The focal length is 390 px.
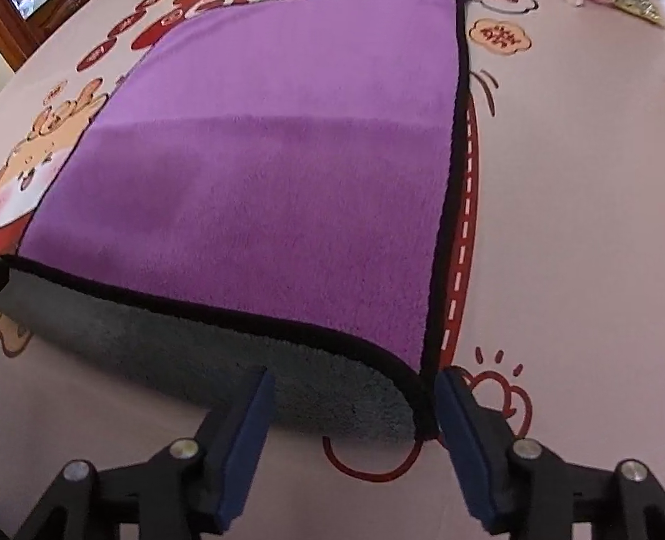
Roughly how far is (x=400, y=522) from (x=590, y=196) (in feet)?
0.595

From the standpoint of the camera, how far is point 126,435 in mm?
153

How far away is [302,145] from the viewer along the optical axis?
0.665ft

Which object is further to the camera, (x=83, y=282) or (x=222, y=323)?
(x=83, y=282)

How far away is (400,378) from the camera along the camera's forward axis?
0.124 metres

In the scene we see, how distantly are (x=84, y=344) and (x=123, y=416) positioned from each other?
4.2cm

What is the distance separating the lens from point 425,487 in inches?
4.99

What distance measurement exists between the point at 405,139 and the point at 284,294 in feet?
0.340

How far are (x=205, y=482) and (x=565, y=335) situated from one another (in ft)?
0.483

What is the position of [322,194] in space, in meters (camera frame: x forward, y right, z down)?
(0.186, -0.005, -0.037)

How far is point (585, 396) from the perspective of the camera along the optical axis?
5.05 inches

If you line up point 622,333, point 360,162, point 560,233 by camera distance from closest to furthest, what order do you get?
point 622,333, point 560,233, point 360,162

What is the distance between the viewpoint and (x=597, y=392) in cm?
12.7

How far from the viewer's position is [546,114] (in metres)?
0.193

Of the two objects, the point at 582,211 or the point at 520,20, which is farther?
the point at 520,20

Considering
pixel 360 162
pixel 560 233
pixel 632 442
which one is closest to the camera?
pixel 632 442

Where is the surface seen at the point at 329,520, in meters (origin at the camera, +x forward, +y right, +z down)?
(0.127, -0.002, 0.098)

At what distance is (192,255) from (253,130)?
8.6 centimetres

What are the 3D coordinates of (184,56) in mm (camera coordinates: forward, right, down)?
(275, -130, -184)

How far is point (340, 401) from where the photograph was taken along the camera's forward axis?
129 millimetres

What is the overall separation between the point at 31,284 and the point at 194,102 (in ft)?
0.534

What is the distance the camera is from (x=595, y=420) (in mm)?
123

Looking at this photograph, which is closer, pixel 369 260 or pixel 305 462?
pixel 305 462
